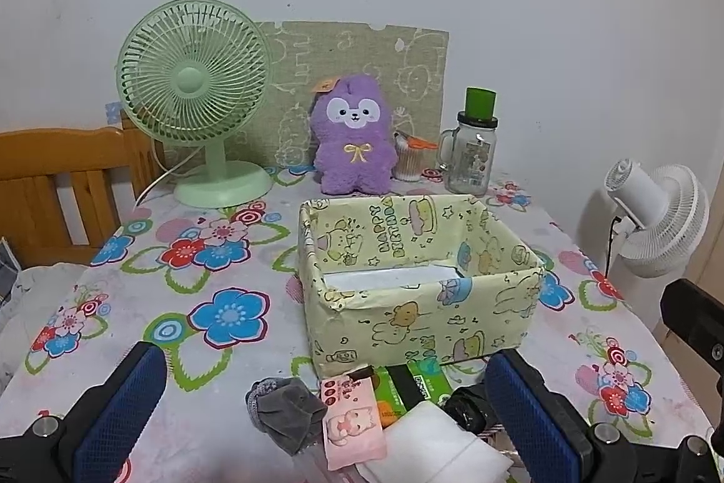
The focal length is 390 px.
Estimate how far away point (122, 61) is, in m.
0.436
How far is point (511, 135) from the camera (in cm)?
73.8
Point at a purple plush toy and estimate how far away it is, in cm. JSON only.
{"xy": [355, 140], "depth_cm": 61.7}
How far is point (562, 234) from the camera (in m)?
0.538
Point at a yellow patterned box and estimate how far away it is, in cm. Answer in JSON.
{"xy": [420, 293], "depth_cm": 26.5}
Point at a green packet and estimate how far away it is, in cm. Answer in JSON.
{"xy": [414, 387], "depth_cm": 28.0}
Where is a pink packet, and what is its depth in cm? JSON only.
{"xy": [352, 427], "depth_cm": 23.4}
